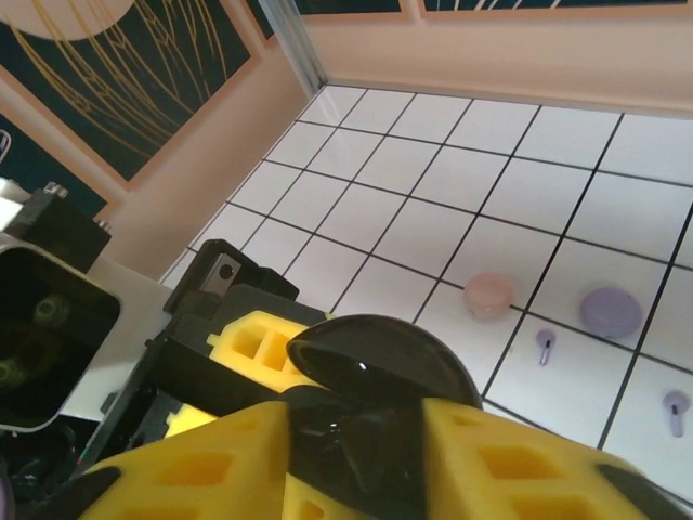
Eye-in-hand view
The camera's distance to the spot at pixel <456, 79> comes out to 67 cm.
The depth of the spot at pixel <316, 38> is 78 cm.
From the viewpoint of this photo, the pale pink round case at pixel <488, 294> is 44 cm away.
Comparing how far the spot at pixel <611, 85> and the spot at pixel <637, 408> are from the camera, the farther is the spot at pixel <611, 85>.
From the viewpoint of this photo, the lilac round case at pixel <611, 312> is 39 cm away.
Of the spot at pixel <155, 185> and the spot at pixel <47, 241>, the one sitting further away is the spot at pixel <155, 185>.
